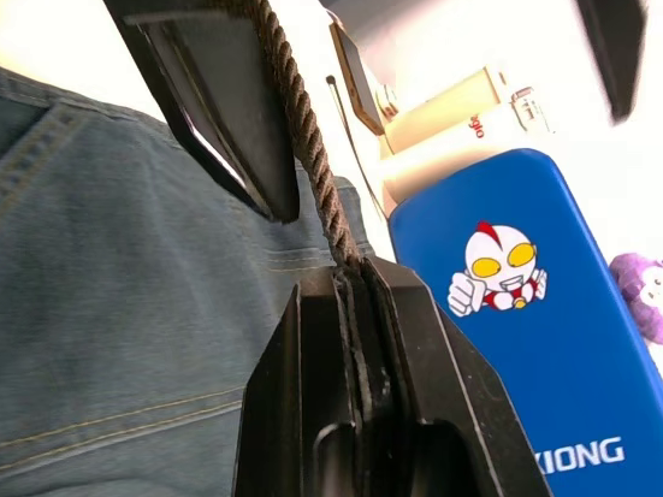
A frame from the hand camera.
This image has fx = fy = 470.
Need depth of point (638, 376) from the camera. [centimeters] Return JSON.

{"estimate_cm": 40.2}

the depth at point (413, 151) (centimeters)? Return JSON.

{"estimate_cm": 61.6}

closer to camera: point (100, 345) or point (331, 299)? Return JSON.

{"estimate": "point (331, 299)"}

